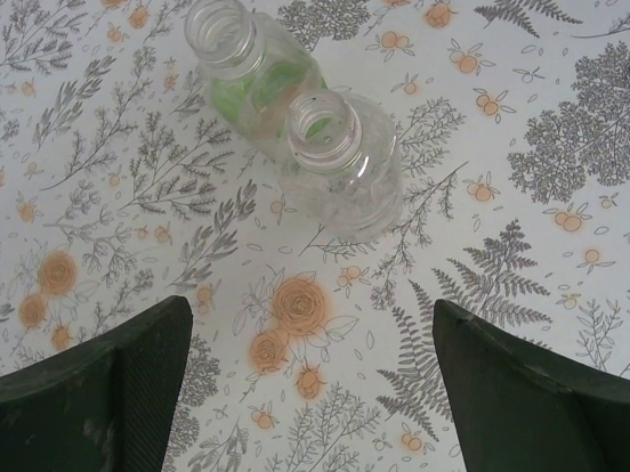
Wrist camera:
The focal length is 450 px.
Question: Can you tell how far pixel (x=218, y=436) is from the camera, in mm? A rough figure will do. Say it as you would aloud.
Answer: three hundred thirty-five millimetres

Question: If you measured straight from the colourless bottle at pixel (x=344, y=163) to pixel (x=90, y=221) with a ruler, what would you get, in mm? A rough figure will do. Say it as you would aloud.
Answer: two hundred eighty-two millimetres

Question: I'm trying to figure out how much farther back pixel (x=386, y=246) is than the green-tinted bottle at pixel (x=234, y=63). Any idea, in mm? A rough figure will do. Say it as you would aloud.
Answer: one hundred twenty-one millimetres

